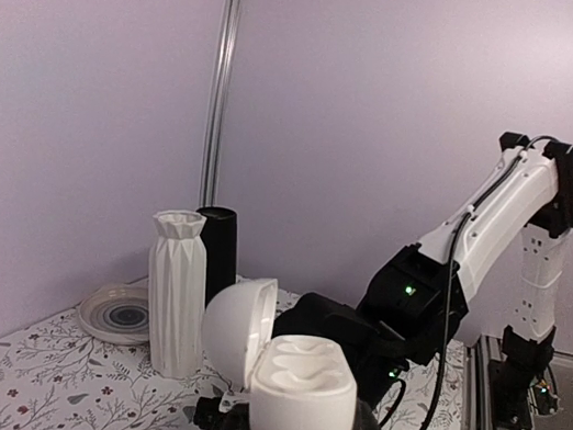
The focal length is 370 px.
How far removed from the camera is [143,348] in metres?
0.558

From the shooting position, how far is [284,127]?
858mm

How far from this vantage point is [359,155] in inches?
31.18

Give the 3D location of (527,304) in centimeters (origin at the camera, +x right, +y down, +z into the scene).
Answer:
(34.0, 12.4, 44.3)

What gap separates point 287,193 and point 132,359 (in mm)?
513

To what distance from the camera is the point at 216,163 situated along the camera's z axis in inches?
37.47

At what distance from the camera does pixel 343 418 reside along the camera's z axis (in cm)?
6.9

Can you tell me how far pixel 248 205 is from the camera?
3.062ft

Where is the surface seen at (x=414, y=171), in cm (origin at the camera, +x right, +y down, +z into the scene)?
(26.6, -9.2, 74.7)

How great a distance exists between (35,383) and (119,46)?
0.587 metres

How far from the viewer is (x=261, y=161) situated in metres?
0.899

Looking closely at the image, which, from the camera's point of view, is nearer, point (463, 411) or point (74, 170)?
point (463, 411)

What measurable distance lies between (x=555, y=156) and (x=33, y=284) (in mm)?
778

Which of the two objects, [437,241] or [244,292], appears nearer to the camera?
[244,292]

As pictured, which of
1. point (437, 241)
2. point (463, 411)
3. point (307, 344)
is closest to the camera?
point (307, 344)

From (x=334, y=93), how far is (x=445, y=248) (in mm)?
572

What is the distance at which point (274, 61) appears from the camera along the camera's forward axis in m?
0.843

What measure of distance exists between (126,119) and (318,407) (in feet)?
2.387

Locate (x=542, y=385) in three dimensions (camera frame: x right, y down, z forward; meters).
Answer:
(0.463, 0.306, 0.518)

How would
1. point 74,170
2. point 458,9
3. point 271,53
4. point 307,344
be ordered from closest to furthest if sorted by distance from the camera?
point 307,344, point 74,170, point 458,9, point 271,53

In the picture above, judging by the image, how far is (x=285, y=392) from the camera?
0.228ft

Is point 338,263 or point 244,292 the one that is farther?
point 338,263

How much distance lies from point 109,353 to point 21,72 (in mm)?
462
